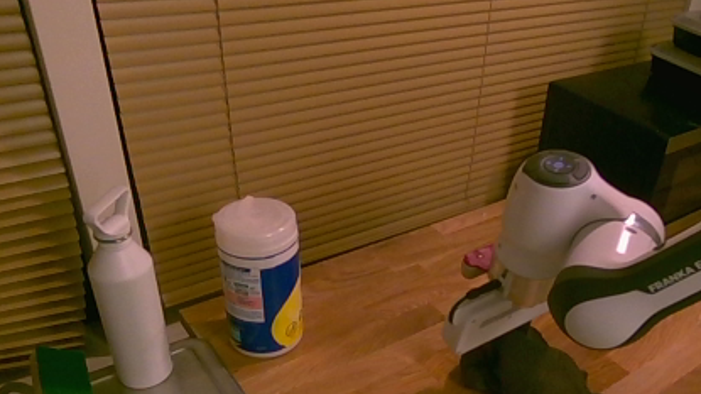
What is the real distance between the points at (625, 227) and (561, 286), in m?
0.10
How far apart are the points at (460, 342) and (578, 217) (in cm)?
21.2
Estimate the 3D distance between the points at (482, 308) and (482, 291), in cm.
2.0
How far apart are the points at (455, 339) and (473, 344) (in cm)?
3.0
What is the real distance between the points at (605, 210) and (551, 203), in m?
0.06
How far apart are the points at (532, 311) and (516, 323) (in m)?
0.03
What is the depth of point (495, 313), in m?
0.80
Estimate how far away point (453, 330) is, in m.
0.80
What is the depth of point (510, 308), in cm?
82.1
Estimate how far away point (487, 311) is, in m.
0.79
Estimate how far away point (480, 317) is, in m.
0.78
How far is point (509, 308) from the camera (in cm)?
81.9
